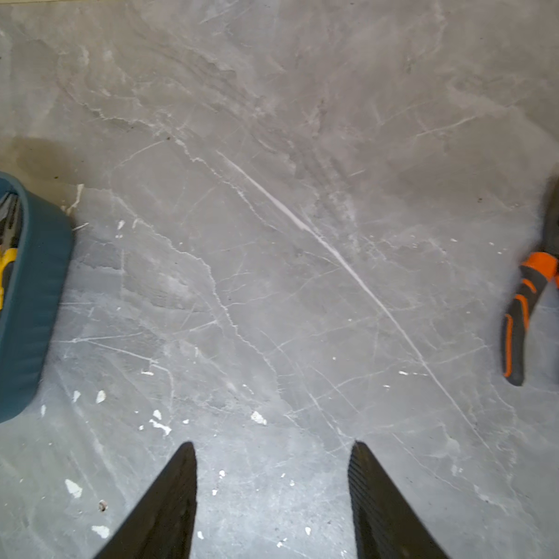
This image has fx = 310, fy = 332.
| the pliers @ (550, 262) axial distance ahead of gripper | 15.7 cm. |
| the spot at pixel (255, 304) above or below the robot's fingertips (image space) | Above. |
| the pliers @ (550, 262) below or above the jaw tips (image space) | Above. |
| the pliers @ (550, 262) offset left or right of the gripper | 21.3 cm right. |
